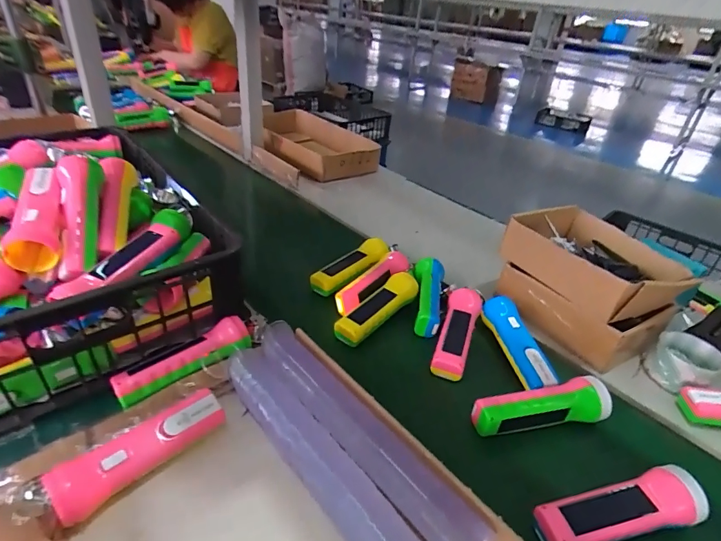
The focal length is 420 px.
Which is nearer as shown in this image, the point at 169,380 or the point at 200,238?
the point at 169,380

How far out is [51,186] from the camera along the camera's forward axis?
21.09 inches

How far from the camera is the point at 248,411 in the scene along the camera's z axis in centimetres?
48.1

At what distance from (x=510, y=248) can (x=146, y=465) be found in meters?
0.577

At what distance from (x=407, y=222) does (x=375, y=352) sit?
1.423 ft

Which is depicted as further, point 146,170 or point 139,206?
point 146,170

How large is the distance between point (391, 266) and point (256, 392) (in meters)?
0.309

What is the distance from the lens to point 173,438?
41.7 cm

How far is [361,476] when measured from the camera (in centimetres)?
40.2

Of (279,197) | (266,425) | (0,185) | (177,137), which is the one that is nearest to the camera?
(266,425)

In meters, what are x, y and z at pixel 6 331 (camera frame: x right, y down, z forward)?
(-0.340, 0.059, 0.405)

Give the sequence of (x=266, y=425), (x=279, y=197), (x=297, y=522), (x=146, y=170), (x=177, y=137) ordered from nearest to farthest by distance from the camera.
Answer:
1. (x=297, y=522)
2. (x=266, y=425)
3. (x=146, y=170)
4. (x=279, y=197)
5. (x=177, y=137)

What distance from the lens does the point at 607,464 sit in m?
0.525

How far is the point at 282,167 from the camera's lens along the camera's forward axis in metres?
1.010

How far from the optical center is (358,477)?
40.2 cm

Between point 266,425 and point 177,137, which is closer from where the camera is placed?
point 266,425

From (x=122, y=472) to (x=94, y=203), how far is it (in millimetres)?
323

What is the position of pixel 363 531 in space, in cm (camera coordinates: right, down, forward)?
(0.2, 23.4, 37.7)

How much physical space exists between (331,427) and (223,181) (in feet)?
3.591

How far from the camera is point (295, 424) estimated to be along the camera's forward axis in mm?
444

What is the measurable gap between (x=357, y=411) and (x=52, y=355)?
0.331 metres

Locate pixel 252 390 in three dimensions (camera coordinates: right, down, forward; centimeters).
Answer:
(-12.3, 13.7, 48.1)

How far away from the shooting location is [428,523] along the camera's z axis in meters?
0.364
